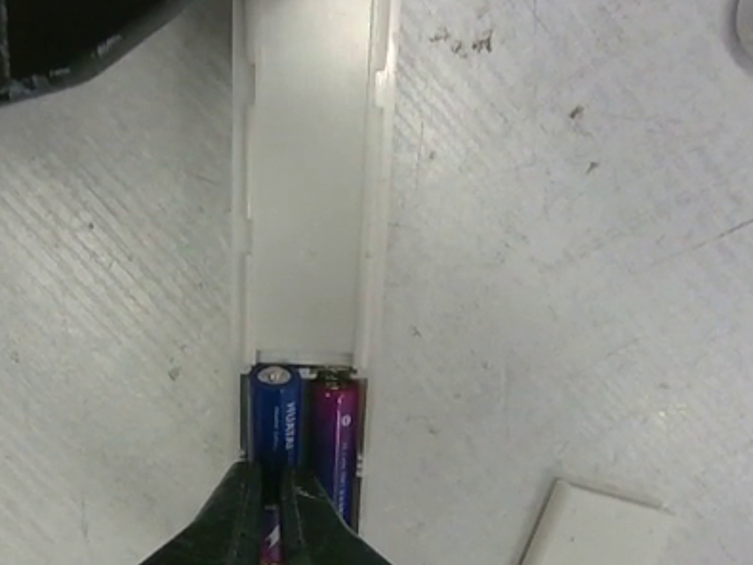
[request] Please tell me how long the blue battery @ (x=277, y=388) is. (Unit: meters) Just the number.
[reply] 0.024
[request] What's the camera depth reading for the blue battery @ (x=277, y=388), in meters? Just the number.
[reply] 0.150
